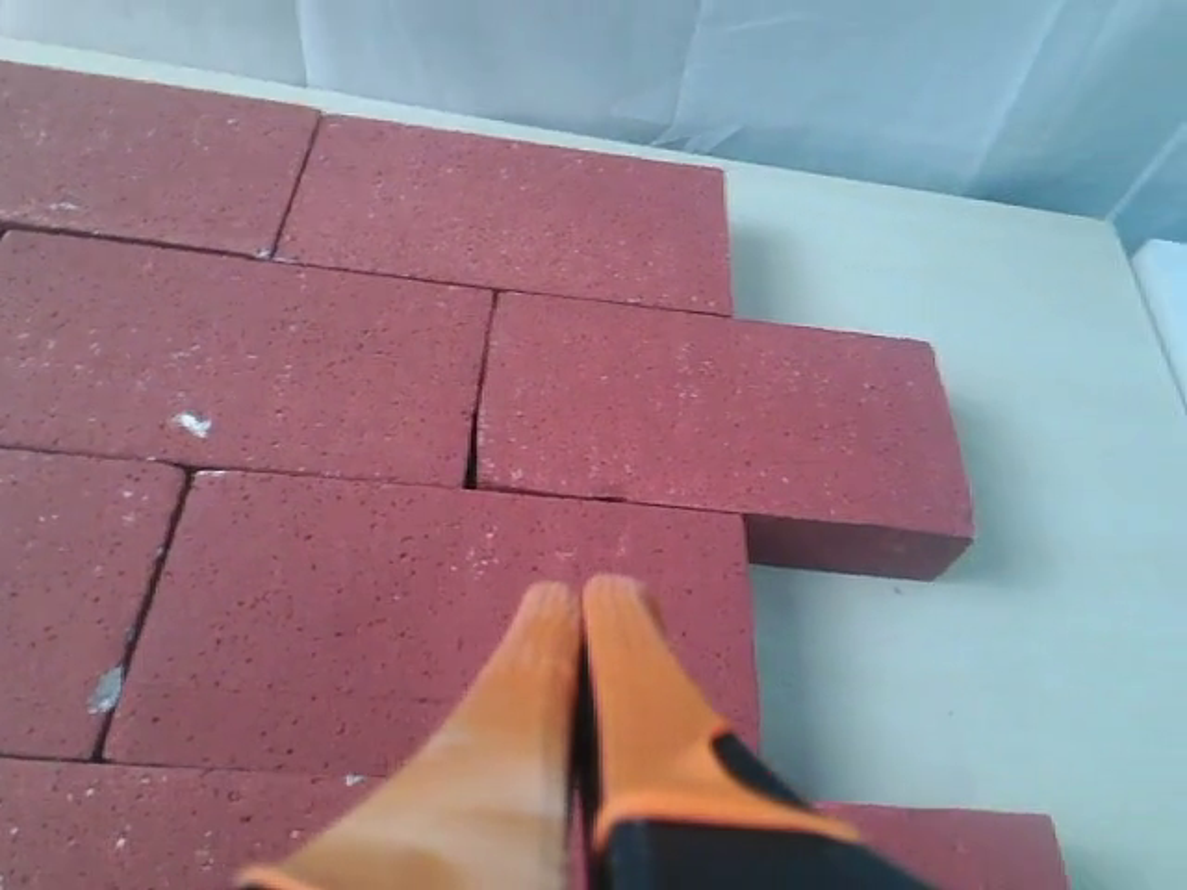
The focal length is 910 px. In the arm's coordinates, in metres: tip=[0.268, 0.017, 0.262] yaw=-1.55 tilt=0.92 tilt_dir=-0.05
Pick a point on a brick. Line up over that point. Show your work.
Brick: at (418, 203)
Where the gripper would land: (504, 857)
Error right in the picture: about -0.065 m
Error up in the picture: about 0.317 m
Picture right, in the arm's axes = (cos(yaw), sin(yaw)) = (cos(-1.55), sin(-1.55)) = (0.021, -1.000)
Picture up, in the arm's axes = (-sin(yaw), cos(yaw)) = (1.000, 0.021)
Move = error right * picture right + error up * picture up = -0.065 * (0.021, -1.000) + 0.317 * (1.000, 0.021) = (0.316, 0.072) m
New position = tip + move = (0.268, 0.017) + (0.316, 0.072) = (0.584, 0.089) m
Distance to move = sqrt(0.316^2 + 0.072^2) = 0.324 m
Already lined up (within 0.02 m)? 0.324 >= 0.02, so no
